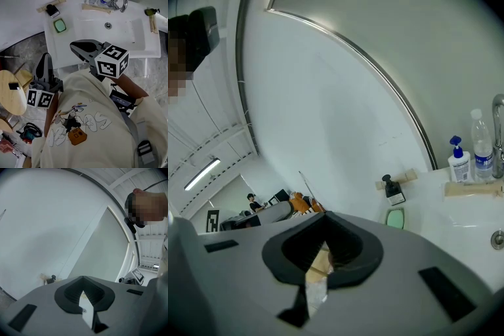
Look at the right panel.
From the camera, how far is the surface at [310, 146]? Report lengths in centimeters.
76.6

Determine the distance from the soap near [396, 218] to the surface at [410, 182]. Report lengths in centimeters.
16.7

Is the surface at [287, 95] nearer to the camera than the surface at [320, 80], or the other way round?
surface at [320, 80]

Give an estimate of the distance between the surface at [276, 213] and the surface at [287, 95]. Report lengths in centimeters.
74.8

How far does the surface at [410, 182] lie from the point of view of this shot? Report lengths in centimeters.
38.4

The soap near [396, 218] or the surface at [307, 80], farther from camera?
surface at [307, 80]

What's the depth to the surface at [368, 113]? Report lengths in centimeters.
35.6

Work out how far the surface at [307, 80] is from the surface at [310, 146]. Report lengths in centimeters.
46.2

